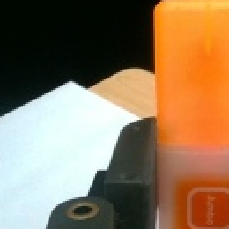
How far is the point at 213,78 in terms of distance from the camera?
0.278 feet

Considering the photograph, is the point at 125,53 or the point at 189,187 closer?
the point at 189,187

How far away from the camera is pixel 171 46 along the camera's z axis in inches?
3.39

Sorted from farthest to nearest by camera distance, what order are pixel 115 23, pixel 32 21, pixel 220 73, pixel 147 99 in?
pixel 115 23 > pixel 32 21 > pixel 147 99 > pixel 220 73

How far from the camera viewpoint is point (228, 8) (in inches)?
3.27

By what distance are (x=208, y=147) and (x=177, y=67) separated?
0.019 m

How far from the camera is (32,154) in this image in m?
0.411

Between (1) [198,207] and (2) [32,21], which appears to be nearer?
(1) [198,207]

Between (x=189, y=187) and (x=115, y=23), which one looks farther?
(x=115, y=23)

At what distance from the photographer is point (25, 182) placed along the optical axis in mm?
375

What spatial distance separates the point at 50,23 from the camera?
941 mm

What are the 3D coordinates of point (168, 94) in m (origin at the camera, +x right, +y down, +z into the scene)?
(0.012, -0.005, 0.087)

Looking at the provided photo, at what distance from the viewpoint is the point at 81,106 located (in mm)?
469

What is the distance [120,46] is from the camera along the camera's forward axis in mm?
1102

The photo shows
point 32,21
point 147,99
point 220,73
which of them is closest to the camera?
point 220,73

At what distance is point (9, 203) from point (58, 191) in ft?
0.147

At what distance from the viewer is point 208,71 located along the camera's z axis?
8.5 cm

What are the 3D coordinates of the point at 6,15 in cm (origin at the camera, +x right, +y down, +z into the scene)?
(-22.5, -21.1, 86.4)

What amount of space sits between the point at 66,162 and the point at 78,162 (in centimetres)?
1.3

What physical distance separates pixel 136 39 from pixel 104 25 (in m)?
0.128

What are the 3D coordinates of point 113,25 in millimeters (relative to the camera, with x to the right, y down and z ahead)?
(2, -242, 1066)

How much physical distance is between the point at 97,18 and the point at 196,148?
976 millimetres

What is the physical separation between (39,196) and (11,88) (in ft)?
1.998
